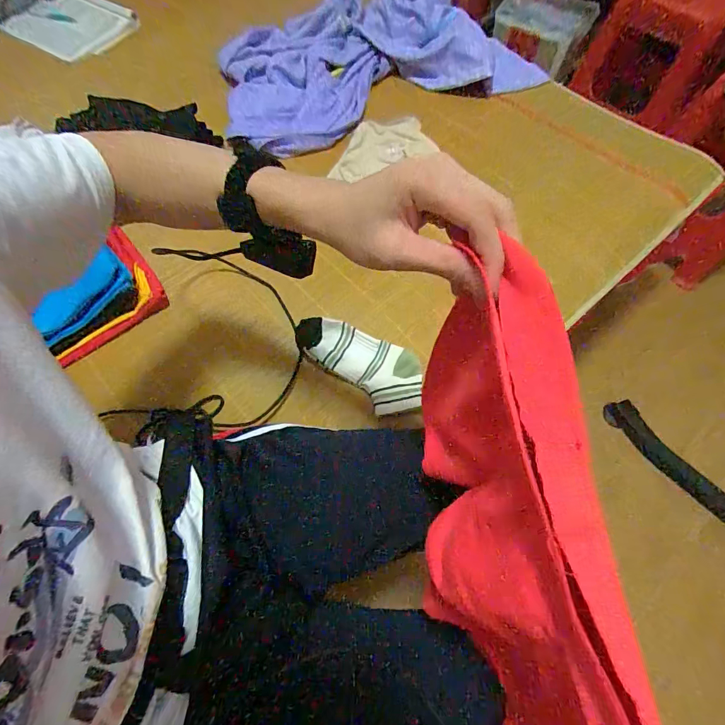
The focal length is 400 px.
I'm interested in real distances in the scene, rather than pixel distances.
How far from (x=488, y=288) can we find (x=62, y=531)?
0.32m

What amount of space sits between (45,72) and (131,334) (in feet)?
1.21

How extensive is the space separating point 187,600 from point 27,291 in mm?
294

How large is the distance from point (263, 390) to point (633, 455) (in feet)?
3.08

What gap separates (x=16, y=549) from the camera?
0.764 ft

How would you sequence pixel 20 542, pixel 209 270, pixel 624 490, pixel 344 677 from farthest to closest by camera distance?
pixel 624 490, pixel 209 270, pixel 344 677, pixel 20 542

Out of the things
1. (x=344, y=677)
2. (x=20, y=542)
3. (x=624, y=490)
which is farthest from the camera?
(x=624, y=490)

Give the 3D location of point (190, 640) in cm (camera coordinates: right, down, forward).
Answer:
(-15.1, 24.3, 35.2)

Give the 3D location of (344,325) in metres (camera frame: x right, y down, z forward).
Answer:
(-0.028, -0.056, 0.602)

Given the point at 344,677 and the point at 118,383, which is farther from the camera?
the point at 118,383

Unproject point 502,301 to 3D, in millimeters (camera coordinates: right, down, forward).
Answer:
(87, -38, 249)

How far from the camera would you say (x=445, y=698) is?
15.24 inches

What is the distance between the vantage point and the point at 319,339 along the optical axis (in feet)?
1.99

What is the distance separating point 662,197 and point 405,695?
0.86m

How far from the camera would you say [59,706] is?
25.5 centimetres

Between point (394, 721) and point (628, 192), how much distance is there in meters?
0.84

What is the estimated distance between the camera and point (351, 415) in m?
0.58

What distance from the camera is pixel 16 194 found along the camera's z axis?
0.27 metres

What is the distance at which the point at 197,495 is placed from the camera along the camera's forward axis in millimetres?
429

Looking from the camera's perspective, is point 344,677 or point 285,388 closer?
point 344,677

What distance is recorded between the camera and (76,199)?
30.3cm

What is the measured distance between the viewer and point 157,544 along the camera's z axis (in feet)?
1.18

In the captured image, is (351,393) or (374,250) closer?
(374,250)
